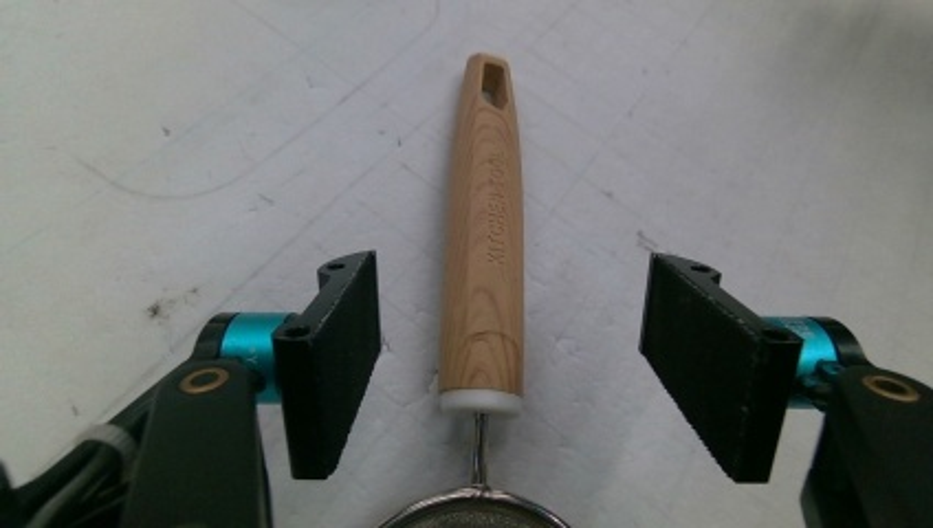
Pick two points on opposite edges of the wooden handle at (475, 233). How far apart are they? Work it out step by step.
Actual span ≈ 2.2 cm
Edges: (445, 233), (522, 233)
Apparent span = 522 - 445 = 77 px
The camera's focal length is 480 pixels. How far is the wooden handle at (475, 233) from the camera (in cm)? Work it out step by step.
Distance = focal length * actual span / apparent span = 480 * 2.2 / 77 = 13.7 cm
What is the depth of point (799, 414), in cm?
14.1
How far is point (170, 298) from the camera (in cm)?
12.6
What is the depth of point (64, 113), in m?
0.143
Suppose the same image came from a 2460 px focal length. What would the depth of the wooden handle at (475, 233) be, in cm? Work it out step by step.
Distance = focal length * actual span / apparent span = 2460 * 2.2 / 77 = 70.3 cm
